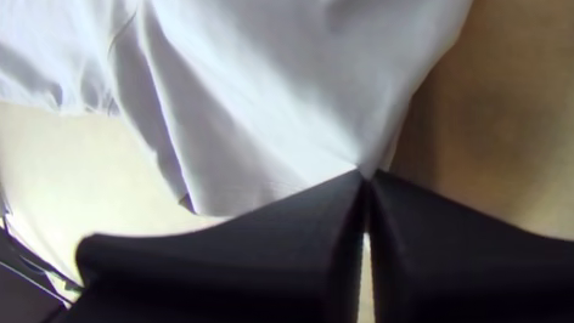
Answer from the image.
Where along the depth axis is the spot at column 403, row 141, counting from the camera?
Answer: About 15.9 cm from the camera.
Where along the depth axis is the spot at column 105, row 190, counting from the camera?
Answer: About 29.5 cm from the camera.
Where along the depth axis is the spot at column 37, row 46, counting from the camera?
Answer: About 27.0 cm from the camera.
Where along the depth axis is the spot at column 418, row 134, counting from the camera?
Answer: About 15.5 cm from the camera.
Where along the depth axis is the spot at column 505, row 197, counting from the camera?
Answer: About 14.9 cm from the camera.
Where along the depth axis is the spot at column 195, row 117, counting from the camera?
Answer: About 17.6 cm from the camera.
